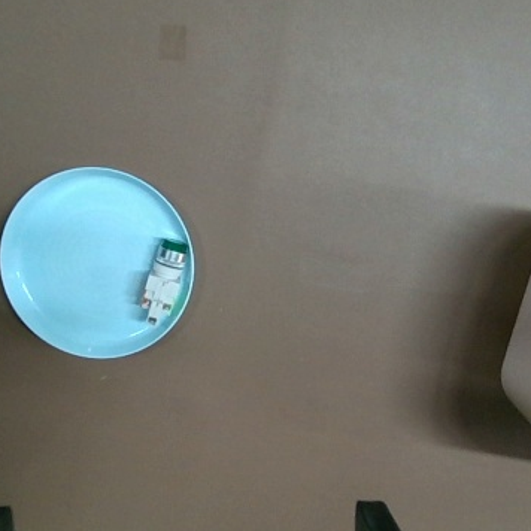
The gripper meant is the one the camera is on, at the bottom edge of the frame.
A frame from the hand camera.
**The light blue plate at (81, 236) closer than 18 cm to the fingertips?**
Nope.

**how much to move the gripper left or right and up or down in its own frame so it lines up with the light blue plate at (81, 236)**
Left by 12.8 cm; up by 8.7 cm.

